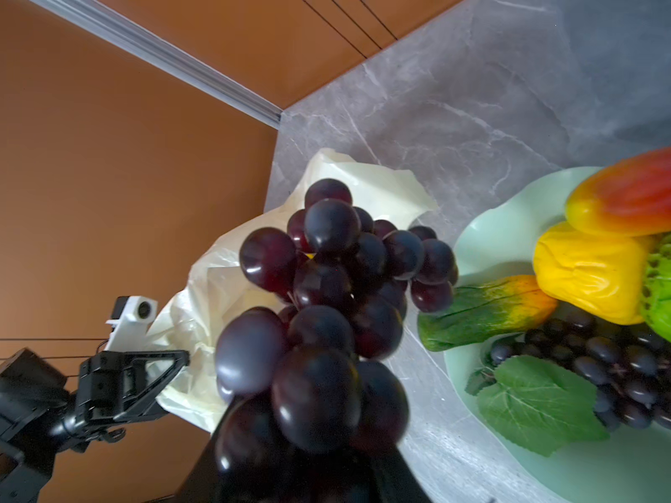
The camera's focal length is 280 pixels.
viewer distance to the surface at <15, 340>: 0.49 m.
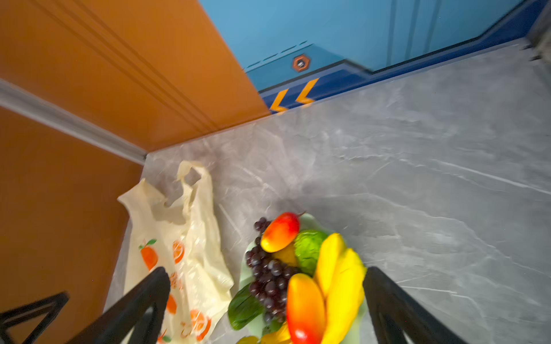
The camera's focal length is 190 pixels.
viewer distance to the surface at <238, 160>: 0.58 m.
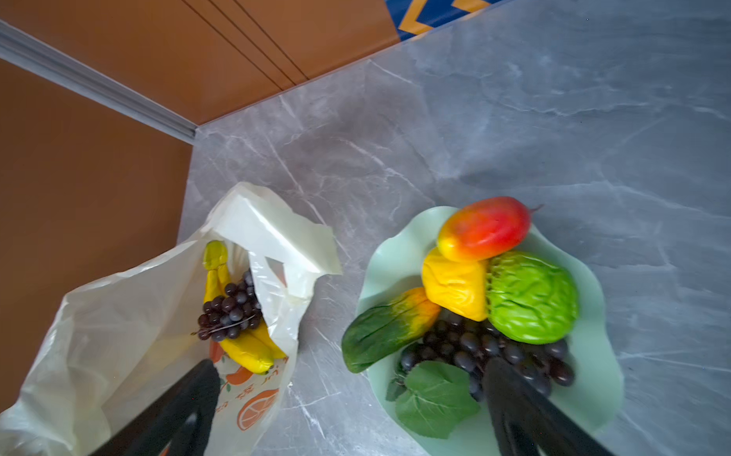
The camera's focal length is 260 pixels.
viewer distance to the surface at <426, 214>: 0.29 m.
